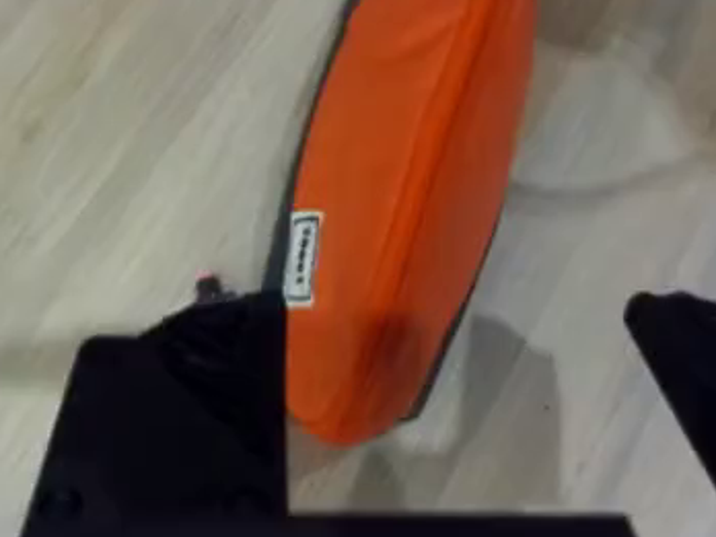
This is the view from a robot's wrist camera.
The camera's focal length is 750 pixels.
<question>At what distance from the camera does the spot at pixel x=336, y=371 appear?</question>
<answer>10.2 in.</answer>
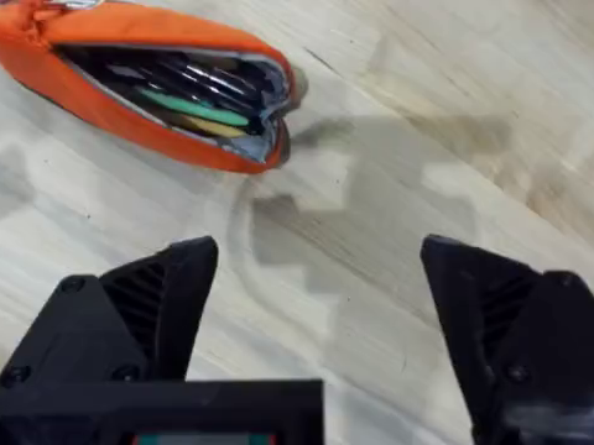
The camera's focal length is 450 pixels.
<question>At what distance from the camera does the spot at pixel x=323, y=115 appear?</question>
<answer>15.0 in.</answer>
